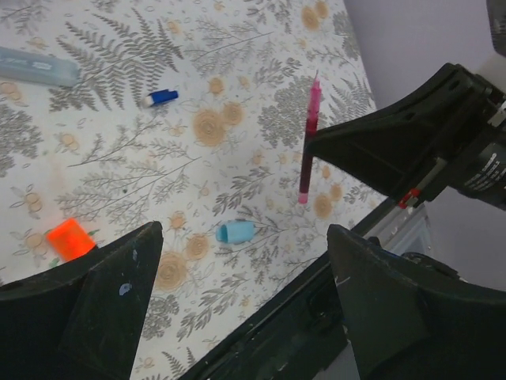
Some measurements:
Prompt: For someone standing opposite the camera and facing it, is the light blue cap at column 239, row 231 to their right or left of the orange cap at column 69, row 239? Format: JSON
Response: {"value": "left"}

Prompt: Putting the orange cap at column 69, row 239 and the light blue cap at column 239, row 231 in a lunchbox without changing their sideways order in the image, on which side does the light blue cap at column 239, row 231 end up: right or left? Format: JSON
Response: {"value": "right"}

